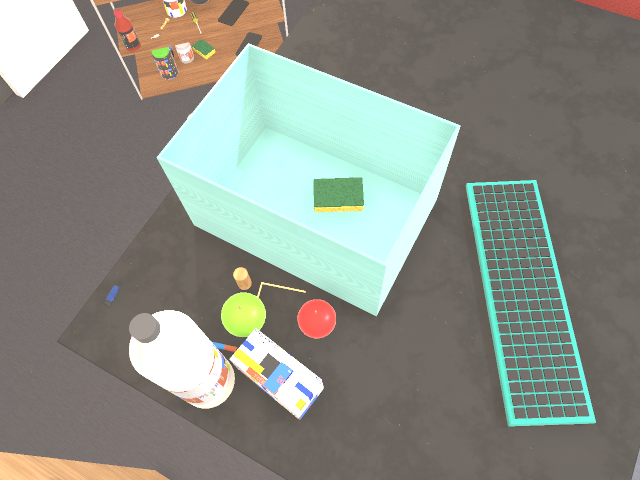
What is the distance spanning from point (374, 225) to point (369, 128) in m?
0.178

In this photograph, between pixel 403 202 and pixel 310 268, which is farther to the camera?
pixel 403 202

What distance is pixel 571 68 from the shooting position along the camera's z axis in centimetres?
111.1

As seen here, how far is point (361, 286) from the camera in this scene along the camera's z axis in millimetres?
803

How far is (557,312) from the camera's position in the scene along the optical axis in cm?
86.3

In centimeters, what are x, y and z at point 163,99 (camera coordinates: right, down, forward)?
(-69.0, -62.0, 229.9)

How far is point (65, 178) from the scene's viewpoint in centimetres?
213.6

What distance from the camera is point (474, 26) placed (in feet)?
3.855

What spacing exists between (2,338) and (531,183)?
1813 millimetres

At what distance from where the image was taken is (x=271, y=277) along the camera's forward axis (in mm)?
928

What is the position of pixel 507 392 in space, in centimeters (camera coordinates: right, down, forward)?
(29.3, 23.8, 81.3)

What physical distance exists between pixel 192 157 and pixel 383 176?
0.362 meters

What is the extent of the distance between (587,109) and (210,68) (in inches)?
68.55

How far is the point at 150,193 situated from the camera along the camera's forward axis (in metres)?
2.088

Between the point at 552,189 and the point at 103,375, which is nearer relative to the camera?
the point at 552,189

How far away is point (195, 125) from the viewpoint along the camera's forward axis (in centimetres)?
83.3

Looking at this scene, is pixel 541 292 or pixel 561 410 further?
pixel 541 292
